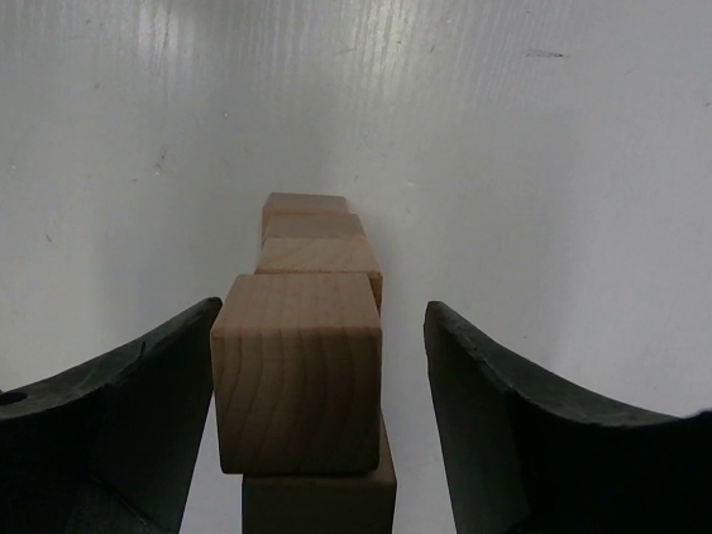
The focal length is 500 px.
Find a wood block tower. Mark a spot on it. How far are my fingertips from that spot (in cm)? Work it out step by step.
Where the fingertips would meet: at (322, 309), depth ≈ 14.9 cm
Wood block tower: at (297, 325), depth ≈ 8.7 cm
Forward = object depth − fingertip depth = 8.7 − 14.9 = -6.2 cm
Right of the fingertips ≈ -0.2 cm
Down from the fingertips ≈ -0.5 cm
Total distance = √(forward² + right² + down²) = √((-6.2)² + (-0.2)² + (-0.5)²) = 6.2 cm
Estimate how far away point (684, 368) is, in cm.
22.8
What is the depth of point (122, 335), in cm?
21.2
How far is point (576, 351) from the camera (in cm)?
22.3
